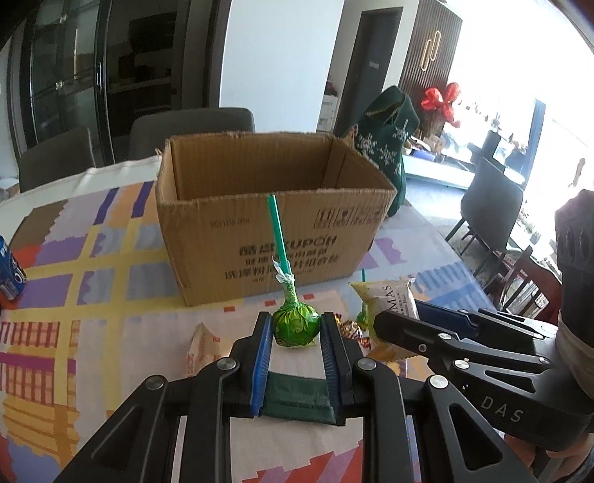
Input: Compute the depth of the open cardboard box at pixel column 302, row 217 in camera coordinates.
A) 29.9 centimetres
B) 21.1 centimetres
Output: B)
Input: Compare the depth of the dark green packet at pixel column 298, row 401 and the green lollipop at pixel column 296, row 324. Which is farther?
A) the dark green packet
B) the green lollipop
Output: A)
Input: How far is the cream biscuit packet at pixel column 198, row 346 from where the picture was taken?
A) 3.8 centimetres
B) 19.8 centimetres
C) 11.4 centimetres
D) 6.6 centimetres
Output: B)
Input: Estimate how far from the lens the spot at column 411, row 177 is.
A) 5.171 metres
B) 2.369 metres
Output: B)
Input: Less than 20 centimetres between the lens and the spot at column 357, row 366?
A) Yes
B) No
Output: A)
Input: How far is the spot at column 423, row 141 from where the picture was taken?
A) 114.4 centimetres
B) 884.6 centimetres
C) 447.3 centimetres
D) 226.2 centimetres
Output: D)
